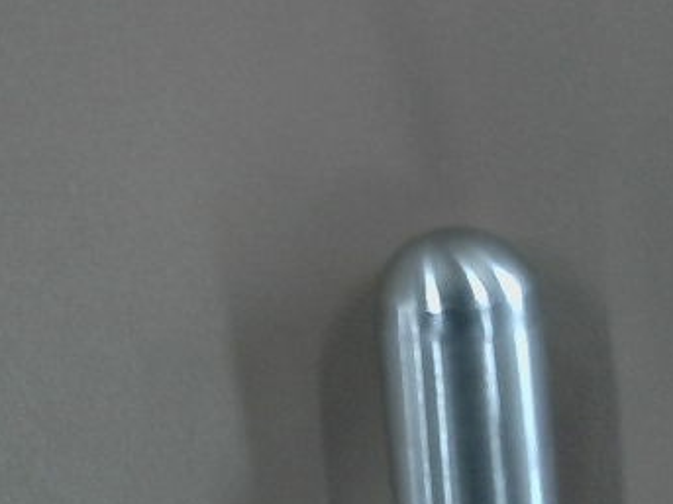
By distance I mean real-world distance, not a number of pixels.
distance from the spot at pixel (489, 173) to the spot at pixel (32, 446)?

Looks like 8.7 centimeters.

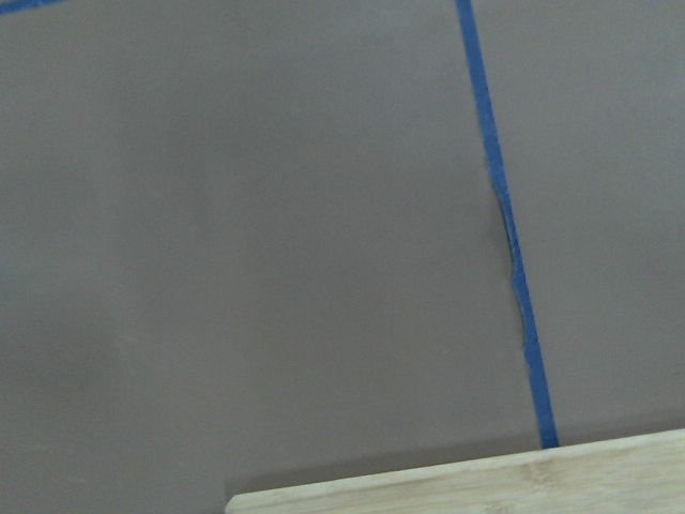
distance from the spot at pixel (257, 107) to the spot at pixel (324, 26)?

Looks like 7.2 centimeters.

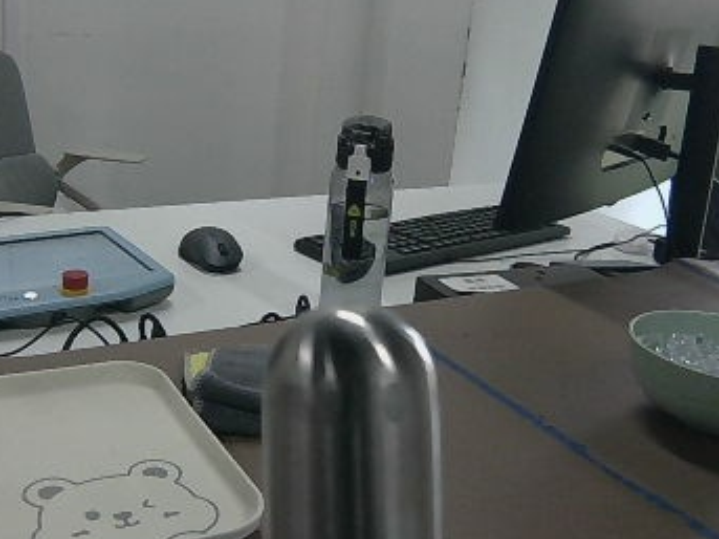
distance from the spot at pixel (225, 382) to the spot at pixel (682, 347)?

Looks like 34.8 centimeters.

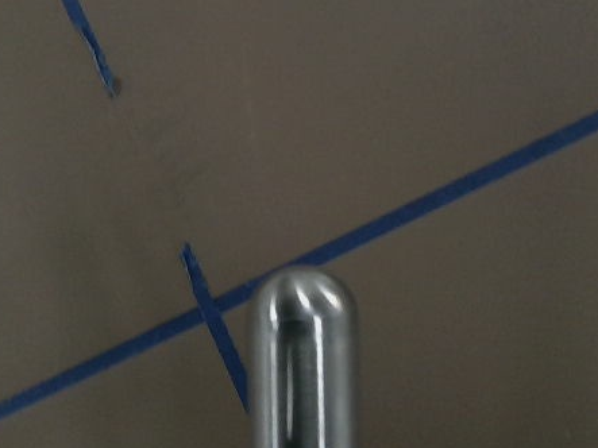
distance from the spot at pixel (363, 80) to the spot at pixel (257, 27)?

Looks like 7.2 centimeters.

